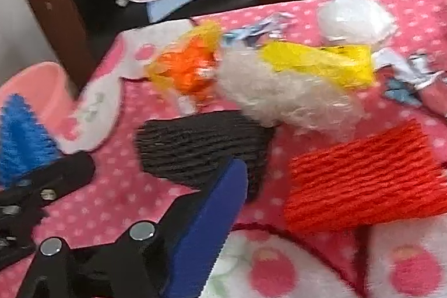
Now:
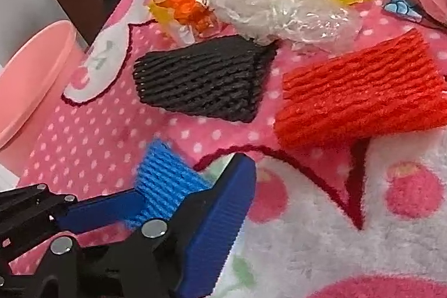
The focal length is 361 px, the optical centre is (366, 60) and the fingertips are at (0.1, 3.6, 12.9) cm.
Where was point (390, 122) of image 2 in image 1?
[394, 212]
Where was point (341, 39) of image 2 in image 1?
[344, 126]
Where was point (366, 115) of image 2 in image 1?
[372, 206]
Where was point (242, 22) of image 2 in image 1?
[248, 105]
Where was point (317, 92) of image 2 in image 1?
[324, 180]
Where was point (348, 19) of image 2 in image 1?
[350, 107]
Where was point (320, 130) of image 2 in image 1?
[329, 218]
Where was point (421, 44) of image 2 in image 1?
[421, 135]
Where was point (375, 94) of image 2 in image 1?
[379, 185]
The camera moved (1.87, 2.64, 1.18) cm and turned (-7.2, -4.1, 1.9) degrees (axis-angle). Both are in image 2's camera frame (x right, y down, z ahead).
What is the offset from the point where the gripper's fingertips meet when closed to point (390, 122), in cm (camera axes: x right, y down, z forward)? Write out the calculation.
Same point in image 1: (394, 212)
Lens distortion: too large to triangulate
Depth ≈ 17.3 cm
Right of the camera = (x - centre x) · depth / focal length = (390 - 366) · 17.3 / 361 = 1.2 cm
Down from the camera = (y - centre y) · depth / focal length = (122 - 60) · 17.3 / 361 = 3.0 cm
From the fingertips = (right, down, depth) - fingertips = (1.2, 3.0, 17.3) - (0.1, 3.6, 12.9) = (1.1, -0.6, 4.4) cm
Between the fingers? no
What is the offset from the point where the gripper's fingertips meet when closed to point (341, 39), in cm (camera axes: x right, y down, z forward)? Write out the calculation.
Same point in image 1: (344, 126)
Lens distortion: small
With the camera's turn undone = (344, 126) rotated by (7.2, 4.1, -1.9) degrees = (371, 80)
Disparity in y = 80 - 39 = 41 px
Pixels from centre = 80 - 60 = 20 px
Depth = (focal length · move down - pixels from centre · move ahead) / disparity = (361 · 2.64 - 20 · 1.18) / 41 = (953.04 - 23.6) / 41 = 929.44 / 41 = 22.7 cm
Right of the camera = (x - centre x) · depth / focal length = (341 - 366) · 22.7 / 361 = -1.6 cm
Down from the camera = (y - centre y) · depth / focal length = (39 - 60) · 22.7 / 361 = -1.3 cm
From the fingertips = (right, down, depth) - fingertips = (-1.6, -1.3, 22.7) - (0.1, 3.6, 12.9) = (-1.7, -4.9, 9.8) cm
Between the fingers? no
